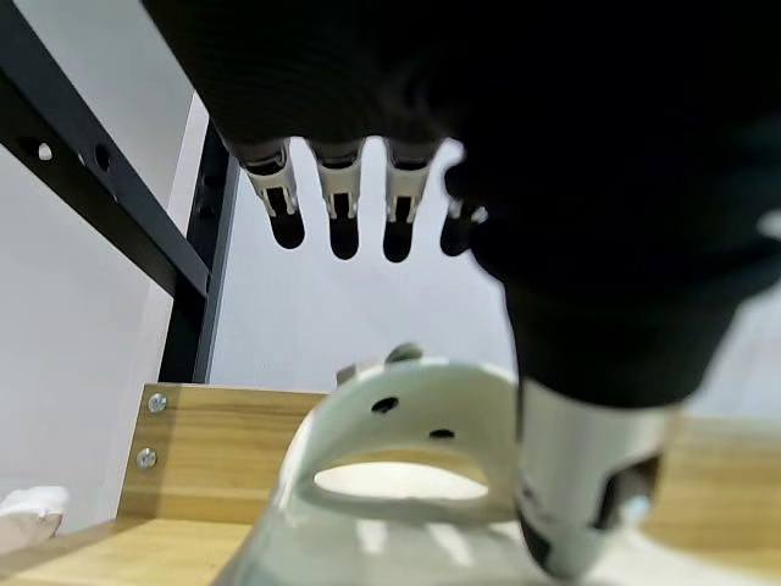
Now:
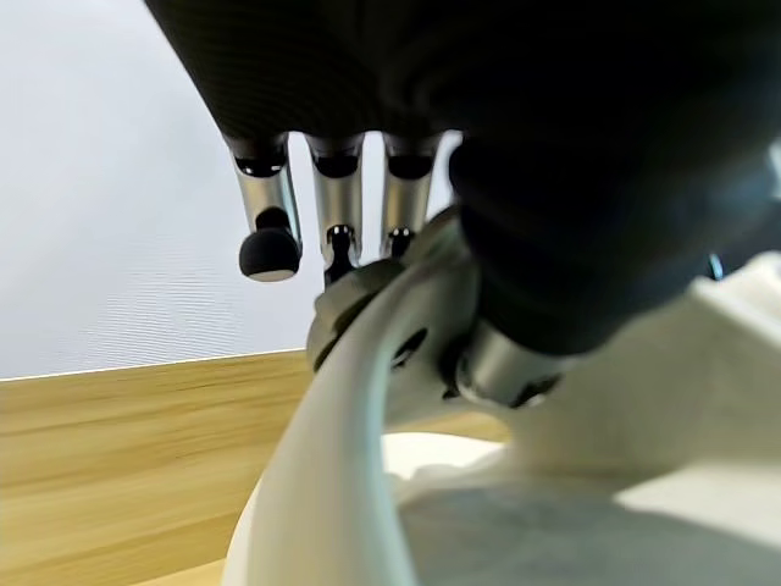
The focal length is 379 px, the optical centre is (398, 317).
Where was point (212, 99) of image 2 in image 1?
on the gripper
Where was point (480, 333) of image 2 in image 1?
on the gripper
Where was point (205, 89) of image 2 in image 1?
on the gripper
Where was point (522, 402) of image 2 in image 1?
on the gripper
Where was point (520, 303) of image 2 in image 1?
on the gripper
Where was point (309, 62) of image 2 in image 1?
on the gripper
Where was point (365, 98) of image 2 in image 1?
on the gripper
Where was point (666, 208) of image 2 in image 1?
on the gripper
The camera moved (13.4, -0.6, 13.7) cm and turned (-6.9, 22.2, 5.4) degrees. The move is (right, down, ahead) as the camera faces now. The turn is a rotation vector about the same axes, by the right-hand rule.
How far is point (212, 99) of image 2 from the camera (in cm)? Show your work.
Match in image 1: it moves with the camera, so can't triangulate
Depth by eye ≈ 7.8 cm
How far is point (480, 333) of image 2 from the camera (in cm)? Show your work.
Match in image 1: it moves with the camera, so can't triangulate
Depth by eye ≈ 7.2 cm
